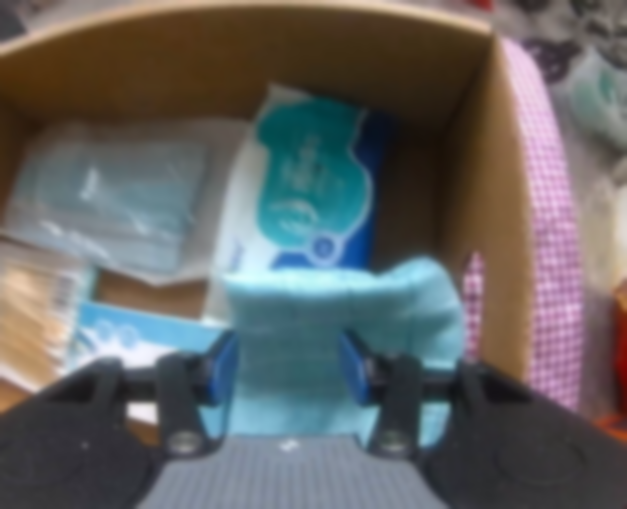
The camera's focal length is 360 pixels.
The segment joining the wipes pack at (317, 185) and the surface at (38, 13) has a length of 179.6 centimetres.
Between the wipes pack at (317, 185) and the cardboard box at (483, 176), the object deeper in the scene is the wipes pack.
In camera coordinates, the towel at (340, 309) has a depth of 16.0 centimetres.
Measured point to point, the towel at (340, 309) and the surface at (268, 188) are 7.5 centimetres apart.
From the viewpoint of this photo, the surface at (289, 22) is 14.2 centimetres away.
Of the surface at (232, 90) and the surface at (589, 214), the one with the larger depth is the surface at (589, 214).
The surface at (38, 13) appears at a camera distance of 96.3 centimetres.
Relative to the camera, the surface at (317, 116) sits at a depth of 19.3 centimetres.
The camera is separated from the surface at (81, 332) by 19.7 centimetres.
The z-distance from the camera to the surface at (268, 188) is 18.7 centimetres.
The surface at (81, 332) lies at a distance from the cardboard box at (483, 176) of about 25.3 centimetres.
